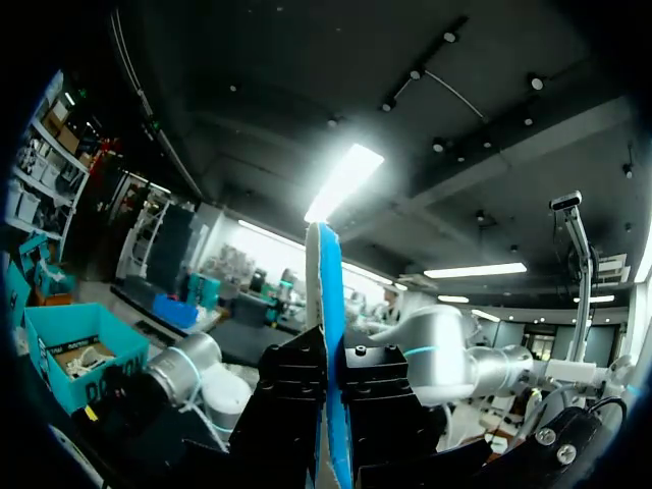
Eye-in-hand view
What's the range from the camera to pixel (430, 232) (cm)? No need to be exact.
Roughly 348 cm from the viewpoint.
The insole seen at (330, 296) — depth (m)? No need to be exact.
It's about 0.10 m away.
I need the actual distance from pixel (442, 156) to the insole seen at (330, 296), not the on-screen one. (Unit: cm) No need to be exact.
roughly 255 cm
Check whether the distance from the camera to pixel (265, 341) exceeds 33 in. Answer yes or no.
yes
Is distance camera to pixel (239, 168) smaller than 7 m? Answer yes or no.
yes
